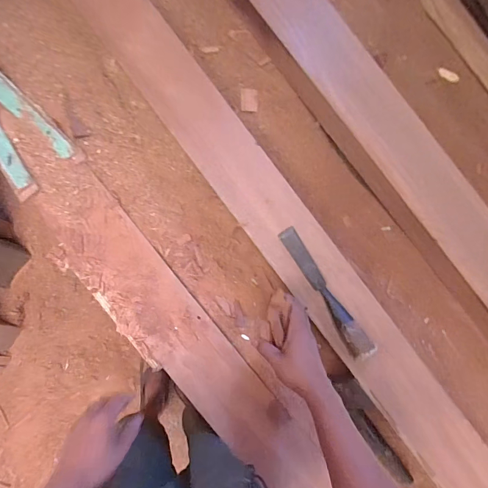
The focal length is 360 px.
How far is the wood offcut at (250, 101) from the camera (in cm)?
66.9
